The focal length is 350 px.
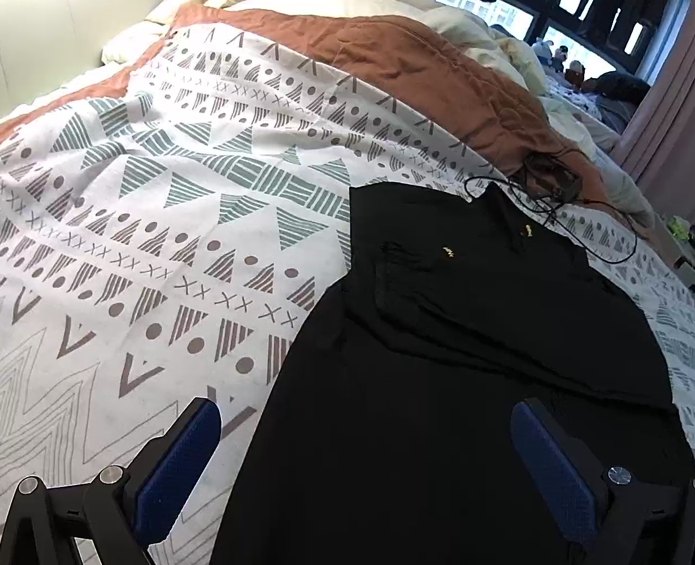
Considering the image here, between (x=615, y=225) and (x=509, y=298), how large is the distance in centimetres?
50.3

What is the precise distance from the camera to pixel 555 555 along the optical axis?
0.608ft

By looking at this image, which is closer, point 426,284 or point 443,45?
point 426,284

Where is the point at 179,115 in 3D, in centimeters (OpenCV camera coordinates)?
(-30.2, -30.2, 52.0)

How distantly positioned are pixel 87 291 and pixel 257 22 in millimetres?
693

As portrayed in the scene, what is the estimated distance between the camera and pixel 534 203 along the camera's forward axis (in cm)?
65.9

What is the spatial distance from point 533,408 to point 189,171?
0.48 m

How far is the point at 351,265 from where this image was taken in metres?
0.37

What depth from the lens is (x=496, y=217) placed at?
52.5 cm

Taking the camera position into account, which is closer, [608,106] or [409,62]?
[409,62]

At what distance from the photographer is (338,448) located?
0.23 metres

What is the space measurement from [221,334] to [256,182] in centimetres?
26.2

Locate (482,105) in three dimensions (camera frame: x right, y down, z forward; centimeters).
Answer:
(28.0, -37.9, 62.9)

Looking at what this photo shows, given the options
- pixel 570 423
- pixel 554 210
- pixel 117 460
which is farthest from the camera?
pixel 554 210

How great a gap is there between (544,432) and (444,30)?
2.575 ft

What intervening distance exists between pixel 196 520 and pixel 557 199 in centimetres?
81.5

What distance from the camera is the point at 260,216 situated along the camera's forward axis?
41.6 centimetres

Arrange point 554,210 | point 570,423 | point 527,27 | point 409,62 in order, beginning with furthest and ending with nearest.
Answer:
point 527,27, point 554,210, point 409,62, point 570,423

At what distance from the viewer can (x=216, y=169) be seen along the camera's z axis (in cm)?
45.1

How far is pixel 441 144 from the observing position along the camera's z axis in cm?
62.9

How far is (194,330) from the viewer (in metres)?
0.28

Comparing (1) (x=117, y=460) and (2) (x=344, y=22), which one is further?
(2) (x=344, y=22)

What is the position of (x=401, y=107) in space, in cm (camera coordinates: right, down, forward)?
(9.8, -32.8, 58.8)
